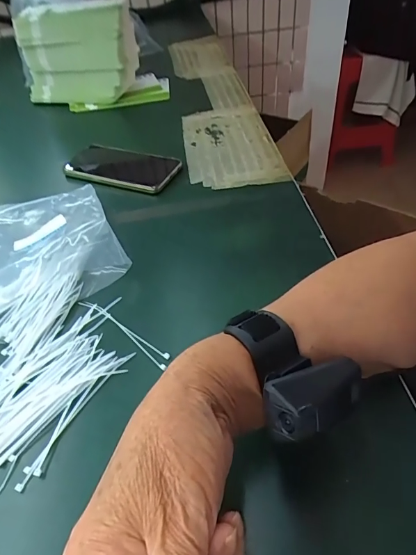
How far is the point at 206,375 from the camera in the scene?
225 mm

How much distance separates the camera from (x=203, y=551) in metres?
0.171

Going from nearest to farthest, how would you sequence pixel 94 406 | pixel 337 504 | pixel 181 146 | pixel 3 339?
pixel 337 504 → pixel 94 406 → pixel 3 339 → pixel 181 146

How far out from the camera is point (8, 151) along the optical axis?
852mm

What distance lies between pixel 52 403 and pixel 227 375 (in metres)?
0.166

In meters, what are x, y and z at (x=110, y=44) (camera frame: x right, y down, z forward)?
(-0.158, -0.378, 0.644)

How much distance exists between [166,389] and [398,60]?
1807 millimetres

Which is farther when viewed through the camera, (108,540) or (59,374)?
(59,374)

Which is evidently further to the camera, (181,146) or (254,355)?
(181,146)

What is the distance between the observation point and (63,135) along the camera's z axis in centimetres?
74.6

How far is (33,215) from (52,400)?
0.856 ft

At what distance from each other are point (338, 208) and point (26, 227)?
2.301ft

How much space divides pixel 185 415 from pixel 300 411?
0.059 metres

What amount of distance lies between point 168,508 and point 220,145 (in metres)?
0.511

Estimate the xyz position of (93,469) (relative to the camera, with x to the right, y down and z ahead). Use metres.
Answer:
(-0.083, 0.140, 0.289)

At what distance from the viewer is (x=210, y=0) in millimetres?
1126

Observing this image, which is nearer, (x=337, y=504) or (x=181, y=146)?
(x=337, y=504)

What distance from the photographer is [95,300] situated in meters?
0.396

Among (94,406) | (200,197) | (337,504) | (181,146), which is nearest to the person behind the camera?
(337,504)

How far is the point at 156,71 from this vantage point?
80.2 centimetres

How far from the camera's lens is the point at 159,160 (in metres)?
0.567

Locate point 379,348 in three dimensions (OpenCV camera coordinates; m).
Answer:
(0.122, 0.050, 0.281)

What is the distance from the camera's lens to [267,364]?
0.242 m
